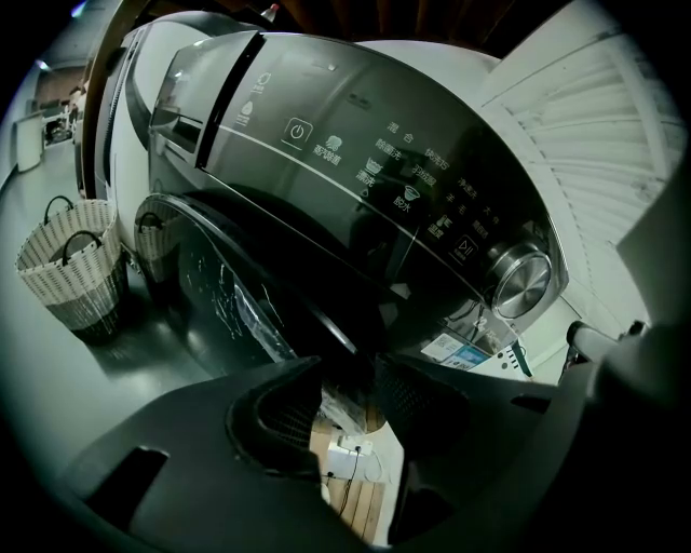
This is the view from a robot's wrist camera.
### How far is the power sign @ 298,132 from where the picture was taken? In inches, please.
3.2 in

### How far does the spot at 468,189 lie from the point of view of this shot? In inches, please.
3.2 in

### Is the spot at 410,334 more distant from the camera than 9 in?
no

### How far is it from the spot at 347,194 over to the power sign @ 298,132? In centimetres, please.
5.3 cm

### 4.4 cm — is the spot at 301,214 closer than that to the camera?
no

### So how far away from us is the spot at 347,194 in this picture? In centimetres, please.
9.6 cm

